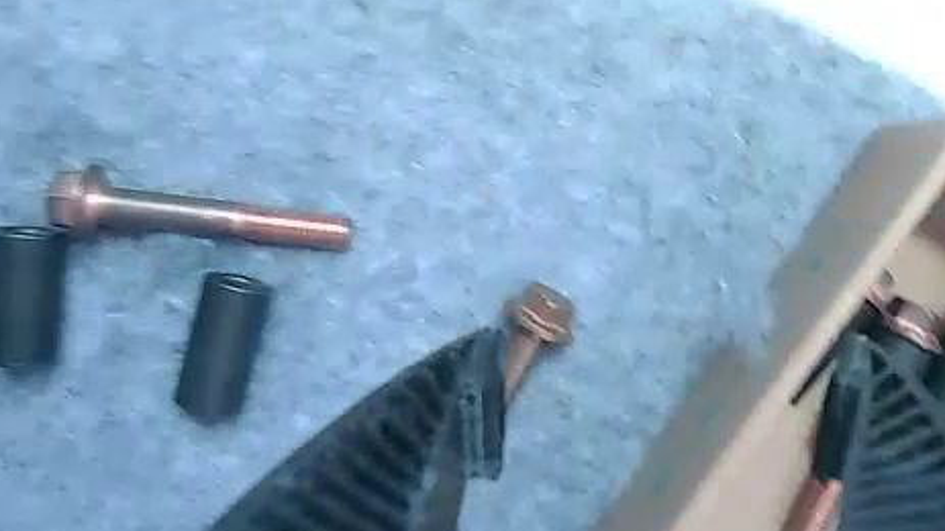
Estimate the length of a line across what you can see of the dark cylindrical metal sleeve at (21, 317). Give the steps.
Real span ≈ 3.7 cm
Edges: (18, 370), (28, 228)
Apparent span = √((28 - 18)² + (370 - 228)²) = 142 px
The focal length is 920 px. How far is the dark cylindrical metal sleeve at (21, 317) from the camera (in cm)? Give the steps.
Distance from the camera = focal length × real span / apparent span = 920 × 3.7 / 142 = 24.0 cm
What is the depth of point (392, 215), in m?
0.26
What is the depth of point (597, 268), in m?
0.26
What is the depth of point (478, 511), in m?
0.26
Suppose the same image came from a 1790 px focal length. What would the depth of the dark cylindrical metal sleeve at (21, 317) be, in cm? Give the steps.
Distance from the camera = focal length × real span / apparent span = 1790 × 3.7 / 142 = 46.6 cm
